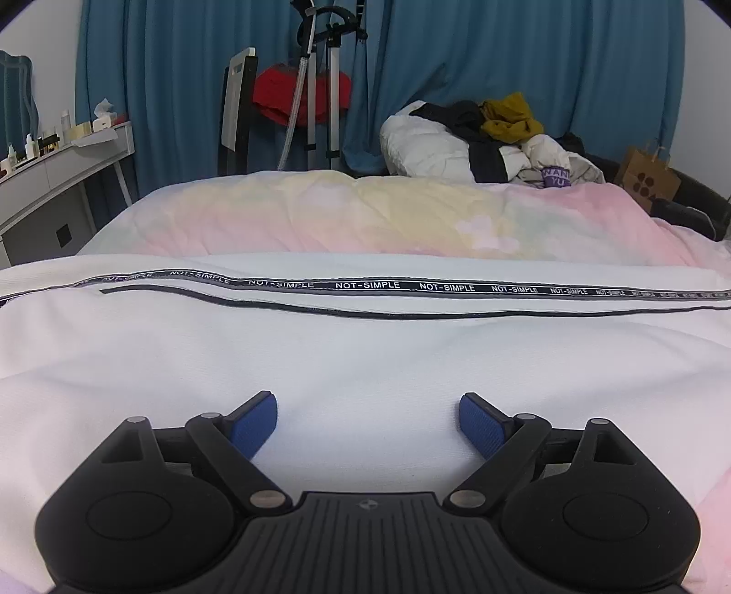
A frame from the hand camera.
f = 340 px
Query: Distance of the surface at (644, 161) from the lens? Tell me briefly.
Result: Approximately 1.092 m.
Query: Need depth of the pastel duvet at pixel (346, 214) from the camera. Tell me briefly.
Result: Estimated at 0.372 m.
Query: If you measured straight from the red garment at pixel (276, 93) to the pastel duvet at pixel (346, 214) with a ruler, what would you get? Tell me briefly.
Result: Estimated: 1.061 m.
Query: Compute the depth of the red garment at pixel (276, 93) in camera coordinates. Tell me briefly.
Result: 1.061 m from the camera.
Query: Quick one: depth of the brown paper bag at pixel (648, 178)? Tell me briefly.
Result: Maybe 1.119 m.
Query: The surface at (644, 161) to the brown paper bag at pixel (648, 178), how far? Tell me briefly.
Result: Best guess: 0.084 m.
Query: Depth to the surface at (512, 113), please. Tell me briefly.
Result: Around 0.976 m.
